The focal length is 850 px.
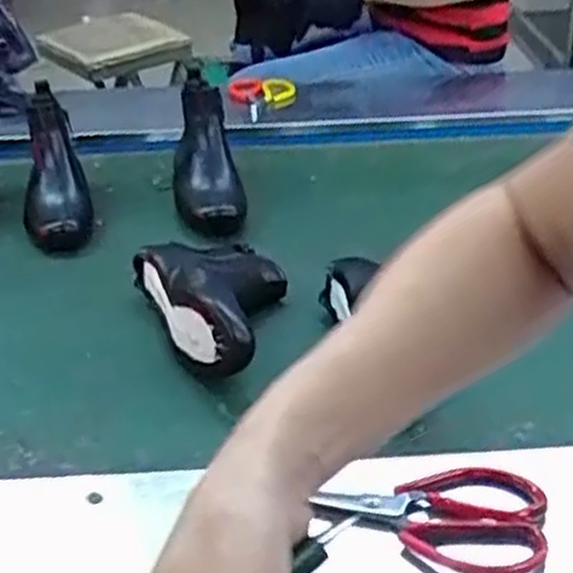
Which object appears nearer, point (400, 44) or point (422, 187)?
point (422, 187)

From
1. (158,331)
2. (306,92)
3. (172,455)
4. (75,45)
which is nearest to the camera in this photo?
(172,455)

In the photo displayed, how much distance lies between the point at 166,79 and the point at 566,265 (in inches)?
82.07

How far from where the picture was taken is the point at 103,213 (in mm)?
1142

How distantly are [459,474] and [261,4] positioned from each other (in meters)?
1.190

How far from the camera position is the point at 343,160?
4.179 ft

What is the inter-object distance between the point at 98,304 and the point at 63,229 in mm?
100

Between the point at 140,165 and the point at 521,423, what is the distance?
2.514ft

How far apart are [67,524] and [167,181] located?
0.658m

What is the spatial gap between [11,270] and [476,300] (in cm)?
77.4

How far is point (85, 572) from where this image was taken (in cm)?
63.5

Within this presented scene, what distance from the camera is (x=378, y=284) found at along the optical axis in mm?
407

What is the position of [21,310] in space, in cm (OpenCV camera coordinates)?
(-32.2, 2.9, 104.8)

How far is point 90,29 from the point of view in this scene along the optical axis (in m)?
2.219

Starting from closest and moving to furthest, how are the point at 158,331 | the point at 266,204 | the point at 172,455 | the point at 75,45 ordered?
the point at 172,455 → the point at 158,331 → the point at 266,204 → the point at 75,45

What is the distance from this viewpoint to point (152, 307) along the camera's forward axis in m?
0.935

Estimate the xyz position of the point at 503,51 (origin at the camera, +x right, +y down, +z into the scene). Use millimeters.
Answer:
(390, -420, 1553)

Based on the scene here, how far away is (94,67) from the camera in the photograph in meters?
2.253

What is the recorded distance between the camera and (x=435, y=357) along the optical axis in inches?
15.86

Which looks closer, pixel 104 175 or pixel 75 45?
pixel 104 175

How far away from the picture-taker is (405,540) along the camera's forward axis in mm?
582

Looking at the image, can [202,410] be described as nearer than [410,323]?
No

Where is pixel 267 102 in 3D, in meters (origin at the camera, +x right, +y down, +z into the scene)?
(-0.030, -0.303, 1.434)
